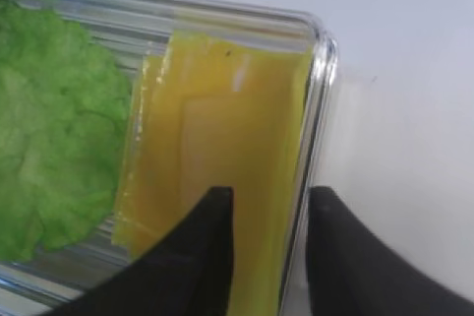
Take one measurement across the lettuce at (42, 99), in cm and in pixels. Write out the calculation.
Physical size ≈ 10.9 cm
Edge pixels: (42, 10), (42, 245)
Size in the image = 245 - 10 = 235 px
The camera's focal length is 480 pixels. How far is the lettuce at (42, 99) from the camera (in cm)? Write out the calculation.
Distance from the camera = focal length * physical size / size in the image = 480 * 10.9 / 235 = 22.3 cm
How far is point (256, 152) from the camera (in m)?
0.173
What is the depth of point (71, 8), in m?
0.228
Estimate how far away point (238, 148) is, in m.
0.179
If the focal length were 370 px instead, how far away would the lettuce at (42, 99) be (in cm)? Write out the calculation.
Distance from the camera = focal length * physical size / size in the image = 370 * 10.9 / 235 = 17.2 cm
